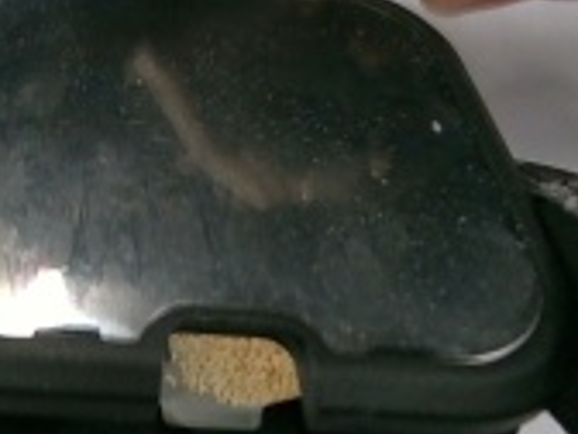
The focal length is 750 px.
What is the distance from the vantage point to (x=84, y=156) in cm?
8.0

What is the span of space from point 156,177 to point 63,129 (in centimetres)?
1.2

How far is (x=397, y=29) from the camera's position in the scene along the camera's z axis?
10.7 cm

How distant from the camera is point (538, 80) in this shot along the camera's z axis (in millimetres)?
260

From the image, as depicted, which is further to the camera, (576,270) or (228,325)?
(576,270)

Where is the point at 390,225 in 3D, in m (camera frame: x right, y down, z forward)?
(0.010, 0.001, 0.085)

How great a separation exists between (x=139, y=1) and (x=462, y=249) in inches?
2.02

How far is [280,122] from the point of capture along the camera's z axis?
0.091 m

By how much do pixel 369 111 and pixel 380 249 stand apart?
0.021 m

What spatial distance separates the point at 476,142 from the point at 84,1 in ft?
0.173

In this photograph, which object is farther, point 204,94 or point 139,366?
point 204,94

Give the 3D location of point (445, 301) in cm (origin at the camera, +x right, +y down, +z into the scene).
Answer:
(1.5, 0.8, 8.1)

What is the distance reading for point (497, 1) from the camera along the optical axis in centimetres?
18.3

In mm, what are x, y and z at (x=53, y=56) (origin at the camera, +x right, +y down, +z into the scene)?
(-29, -20, 89)

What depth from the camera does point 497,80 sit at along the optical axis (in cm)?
25.6

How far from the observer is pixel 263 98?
92 millimetres

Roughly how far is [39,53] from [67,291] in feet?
0.114

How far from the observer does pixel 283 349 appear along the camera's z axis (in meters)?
0.074

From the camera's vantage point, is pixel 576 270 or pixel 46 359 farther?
pixel 576 270

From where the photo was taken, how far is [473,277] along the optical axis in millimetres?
84
